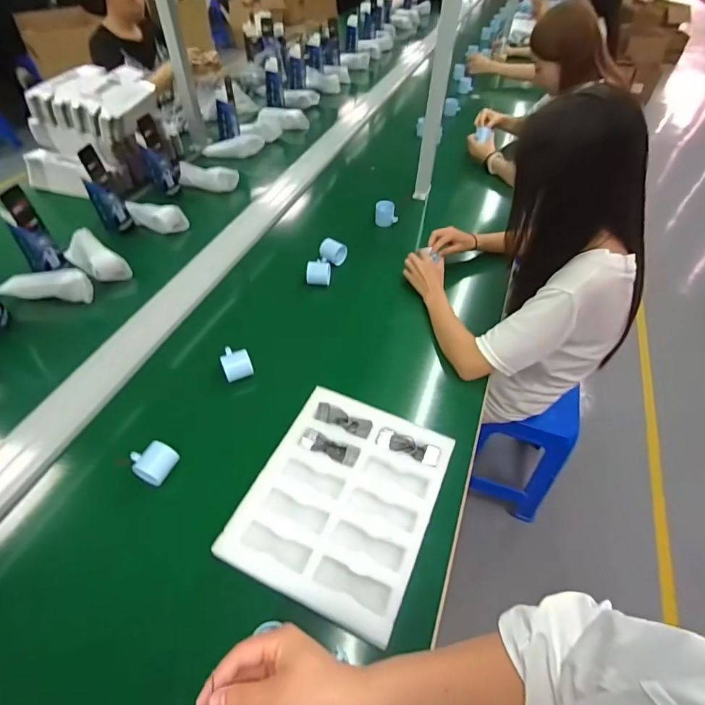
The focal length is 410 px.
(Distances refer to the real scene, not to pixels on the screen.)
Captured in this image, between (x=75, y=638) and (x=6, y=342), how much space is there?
0.65 m

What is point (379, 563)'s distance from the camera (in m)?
0.61

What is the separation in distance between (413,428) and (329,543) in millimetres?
248

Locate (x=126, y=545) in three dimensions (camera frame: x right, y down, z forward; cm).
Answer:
(-47.1, 40.1, 86.0)

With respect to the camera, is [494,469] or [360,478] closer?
[360,478]

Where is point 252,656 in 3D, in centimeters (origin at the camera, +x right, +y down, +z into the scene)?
(-7.9, 23.9, 32.5)

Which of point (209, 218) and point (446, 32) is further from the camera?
point (209, 218)

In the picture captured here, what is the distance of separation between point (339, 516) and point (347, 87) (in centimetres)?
231.2

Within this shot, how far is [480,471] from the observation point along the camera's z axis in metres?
1.53

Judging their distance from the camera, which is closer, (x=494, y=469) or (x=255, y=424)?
(x=255, y=424)

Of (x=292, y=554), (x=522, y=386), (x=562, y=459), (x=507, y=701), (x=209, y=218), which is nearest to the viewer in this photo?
(x=507, y=701)

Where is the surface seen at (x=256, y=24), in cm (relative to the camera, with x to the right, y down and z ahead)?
(-48.0, -164.1, 207.0)

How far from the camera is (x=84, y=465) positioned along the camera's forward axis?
2.611 ft

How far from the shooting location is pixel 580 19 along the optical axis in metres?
1.27

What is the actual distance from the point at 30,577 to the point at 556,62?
1.89 m

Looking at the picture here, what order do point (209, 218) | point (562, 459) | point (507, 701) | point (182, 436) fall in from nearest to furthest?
point (507, 701)
point (182, 436)
point (562, 459)
point (209, 218)

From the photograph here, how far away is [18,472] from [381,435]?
2.079ft

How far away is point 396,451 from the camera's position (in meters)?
0.73

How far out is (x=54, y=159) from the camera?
1.34 metres

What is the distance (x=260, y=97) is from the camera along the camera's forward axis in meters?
2.05

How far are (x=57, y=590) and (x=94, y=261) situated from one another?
29.06 inches

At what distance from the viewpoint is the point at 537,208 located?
77.9 cm

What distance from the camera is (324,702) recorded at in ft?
0.99
